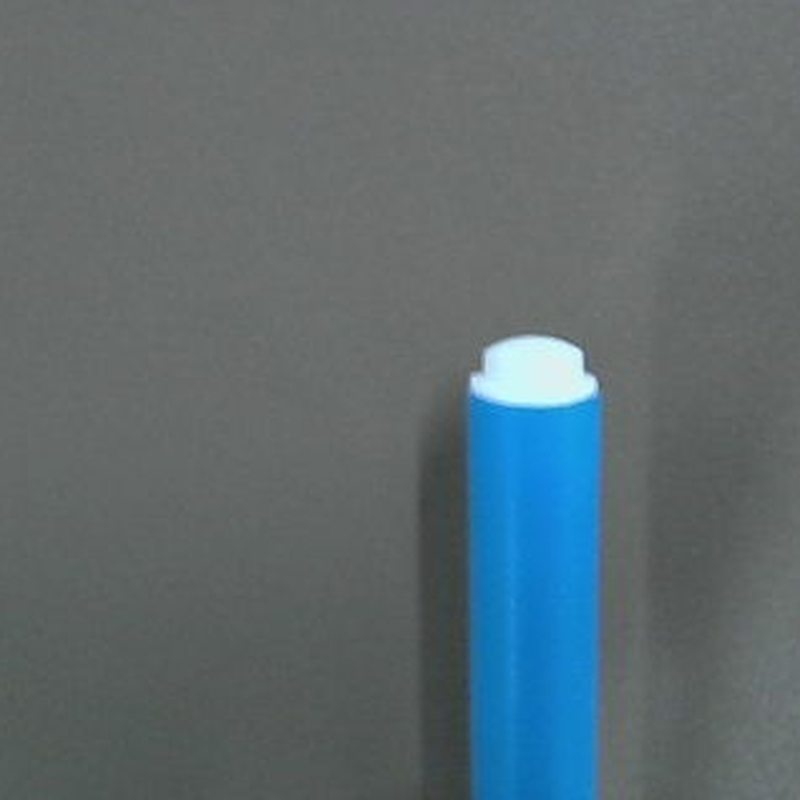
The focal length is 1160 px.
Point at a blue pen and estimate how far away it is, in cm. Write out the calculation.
Position in the image: (534, 393)
Edge pixels: (471, 598), (597, 598)
Size in pixels = 597 - 471 = 126 px
Real size ≈ 1.5 cm
Distance = focal length × real size / size in pixels = 1160 × 1.5 / 126 = 13.8 cm
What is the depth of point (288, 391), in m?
0.168
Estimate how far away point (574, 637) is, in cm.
14.1
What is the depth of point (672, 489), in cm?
16.5
